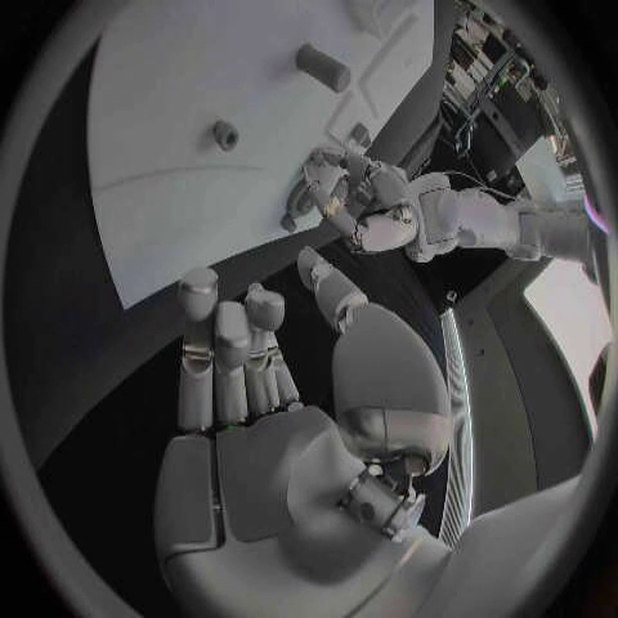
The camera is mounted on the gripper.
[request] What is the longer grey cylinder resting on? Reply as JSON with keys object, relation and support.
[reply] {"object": "grey cylinder", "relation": "on", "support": "white table"}
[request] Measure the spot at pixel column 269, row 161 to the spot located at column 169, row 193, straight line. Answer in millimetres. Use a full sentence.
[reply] Taking depth into account, the spot at pixel column 269, row 161 and the spot located at column 169, row 193 are 91 millimetres apart.
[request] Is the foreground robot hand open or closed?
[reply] Open
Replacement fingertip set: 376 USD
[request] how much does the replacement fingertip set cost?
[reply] 376 USD
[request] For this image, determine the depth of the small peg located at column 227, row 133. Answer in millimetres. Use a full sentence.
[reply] The small peg located at column 227, row 133 is at a depth of 74 millimetres.
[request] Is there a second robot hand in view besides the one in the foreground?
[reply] Yes, another robot hand is visible over by the edge of the table.
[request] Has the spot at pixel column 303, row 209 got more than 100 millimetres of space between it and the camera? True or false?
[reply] True.
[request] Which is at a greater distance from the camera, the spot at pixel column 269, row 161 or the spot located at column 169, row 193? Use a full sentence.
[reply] Comparing the spot located at column 169, row 193 and the spot at pixel column 269, row 161, the more distant object is the spot at pixel column 269, row 161.
